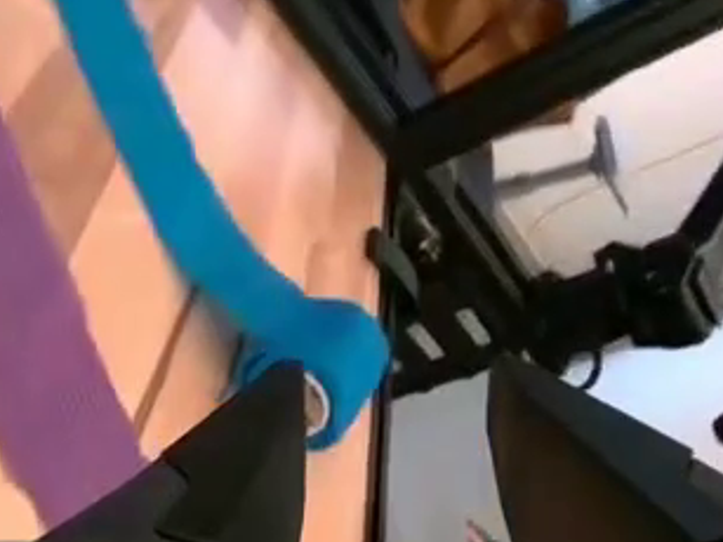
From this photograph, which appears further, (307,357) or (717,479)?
(307,357)

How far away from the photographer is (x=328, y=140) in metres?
0.482

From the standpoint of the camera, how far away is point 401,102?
0.570 m

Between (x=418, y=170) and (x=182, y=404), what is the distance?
0.330 m

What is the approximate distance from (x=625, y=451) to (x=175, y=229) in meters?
0.256

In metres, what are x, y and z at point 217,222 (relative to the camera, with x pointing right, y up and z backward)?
(-0.064, 0.021, -0.331)

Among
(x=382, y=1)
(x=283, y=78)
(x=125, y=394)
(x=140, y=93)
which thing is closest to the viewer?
(x=125, y=394)

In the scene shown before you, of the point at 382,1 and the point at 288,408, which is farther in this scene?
the point at 382,1

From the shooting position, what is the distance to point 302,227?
0.409m

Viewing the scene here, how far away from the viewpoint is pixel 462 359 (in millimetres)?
683

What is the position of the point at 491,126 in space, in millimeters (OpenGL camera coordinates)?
(89, 101, -536)

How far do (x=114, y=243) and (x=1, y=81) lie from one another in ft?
0.225

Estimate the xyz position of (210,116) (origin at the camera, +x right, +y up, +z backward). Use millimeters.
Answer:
(-75, 76, -368)

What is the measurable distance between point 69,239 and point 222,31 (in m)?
0.198

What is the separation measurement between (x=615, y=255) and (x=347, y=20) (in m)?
0.311

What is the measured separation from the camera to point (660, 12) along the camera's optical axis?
0.476 metres

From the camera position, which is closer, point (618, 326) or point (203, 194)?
point (203, 194)

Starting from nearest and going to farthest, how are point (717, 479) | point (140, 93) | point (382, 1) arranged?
1. point (717, 479)
2. point (140, 93)
3. point (382, 1)

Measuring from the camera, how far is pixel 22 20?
0.276 m

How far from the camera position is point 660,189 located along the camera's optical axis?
292.4 cm

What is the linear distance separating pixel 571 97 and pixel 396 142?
122 mm

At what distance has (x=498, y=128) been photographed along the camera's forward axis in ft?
1.761

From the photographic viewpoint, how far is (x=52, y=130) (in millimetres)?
268
